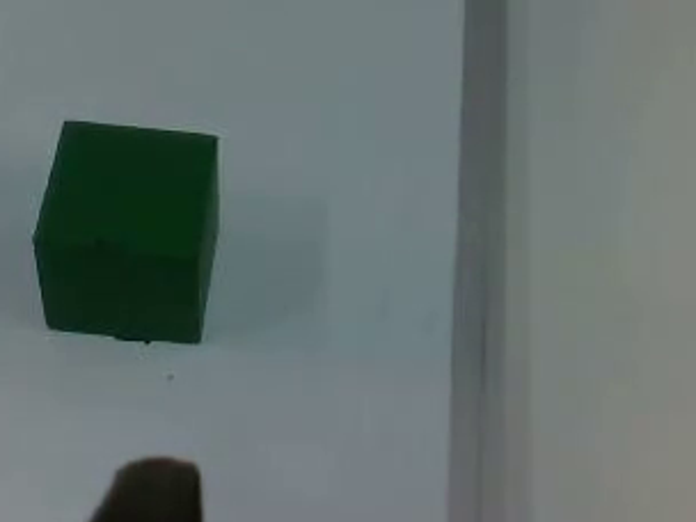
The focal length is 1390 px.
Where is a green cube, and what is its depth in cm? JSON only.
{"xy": [131, 207], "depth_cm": 41.8}
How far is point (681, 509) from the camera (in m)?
0.412
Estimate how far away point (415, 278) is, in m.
0.463
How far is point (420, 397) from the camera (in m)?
0.433
